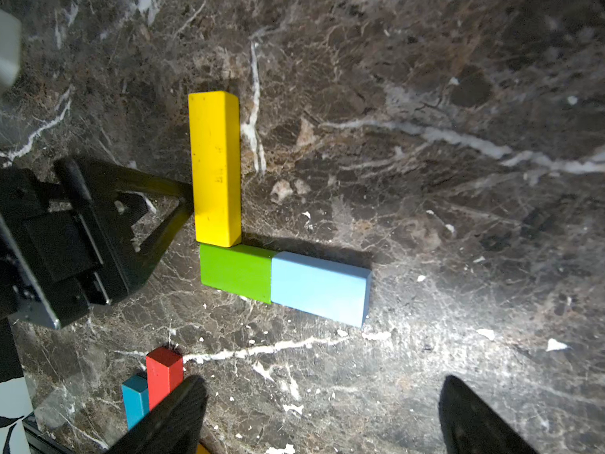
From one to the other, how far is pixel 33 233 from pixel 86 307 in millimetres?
35

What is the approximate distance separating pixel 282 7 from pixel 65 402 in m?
0.519

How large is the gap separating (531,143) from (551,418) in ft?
0.413

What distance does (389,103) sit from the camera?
134mm

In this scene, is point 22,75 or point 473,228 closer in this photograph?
point 473,228

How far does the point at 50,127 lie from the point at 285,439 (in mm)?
348

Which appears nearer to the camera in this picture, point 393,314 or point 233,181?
point 393,314

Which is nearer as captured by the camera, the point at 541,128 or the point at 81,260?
the point at 541,128

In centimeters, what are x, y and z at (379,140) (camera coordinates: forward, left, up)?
(13.9, -4.1, 4.3)

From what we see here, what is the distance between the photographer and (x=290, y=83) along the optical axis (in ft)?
0.514

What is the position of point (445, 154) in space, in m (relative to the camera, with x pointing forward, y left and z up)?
(0.126, -0.070, 0.033)

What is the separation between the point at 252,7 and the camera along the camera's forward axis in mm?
160

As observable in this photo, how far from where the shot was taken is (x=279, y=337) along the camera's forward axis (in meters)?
0.191

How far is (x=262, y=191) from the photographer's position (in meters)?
0.178

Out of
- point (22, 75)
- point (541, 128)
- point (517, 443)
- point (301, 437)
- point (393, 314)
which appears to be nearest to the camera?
point (517, 443)

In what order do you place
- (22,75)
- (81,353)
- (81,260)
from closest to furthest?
(81,260)
(22,75)
(81,353)

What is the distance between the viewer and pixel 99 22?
222 millimetres

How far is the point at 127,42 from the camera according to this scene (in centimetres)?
21.2

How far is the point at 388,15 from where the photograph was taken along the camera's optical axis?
12.8 cm

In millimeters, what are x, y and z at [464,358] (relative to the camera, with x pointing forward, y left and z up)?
(136, -88, -66)

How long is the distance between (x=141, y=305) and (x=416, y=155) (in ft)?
0.884

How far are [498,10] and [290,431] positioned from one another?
10.54 inches

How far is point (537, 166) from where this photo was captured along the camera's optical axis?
0.109 metres
